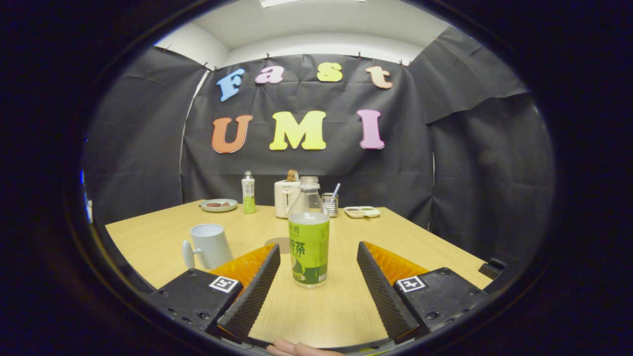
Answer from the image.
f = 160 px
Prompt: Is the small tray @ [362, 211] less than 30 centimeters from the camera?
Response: no

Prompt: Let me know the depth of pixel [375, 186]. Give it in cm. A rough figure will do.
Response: 92

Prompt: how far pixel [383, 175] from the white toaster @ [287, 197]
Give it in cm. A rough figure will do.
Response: 60

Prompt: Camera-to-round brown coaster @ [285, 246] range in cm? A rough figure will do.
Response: 38

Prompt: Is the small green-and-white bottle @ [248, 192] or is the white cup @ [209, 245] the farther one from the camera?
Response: small green-and-white bottle

